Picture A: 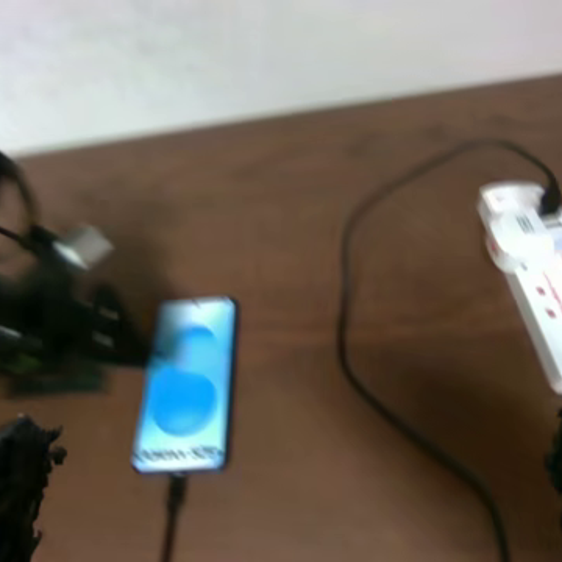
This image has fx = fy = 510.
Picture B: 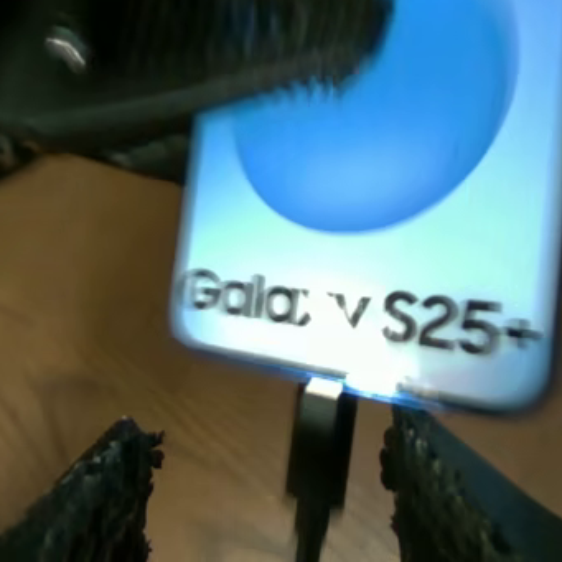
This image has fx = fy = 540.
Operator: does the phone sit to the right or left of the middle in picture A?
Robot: left
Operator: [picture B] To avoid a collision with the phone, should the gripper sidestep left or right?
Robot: left
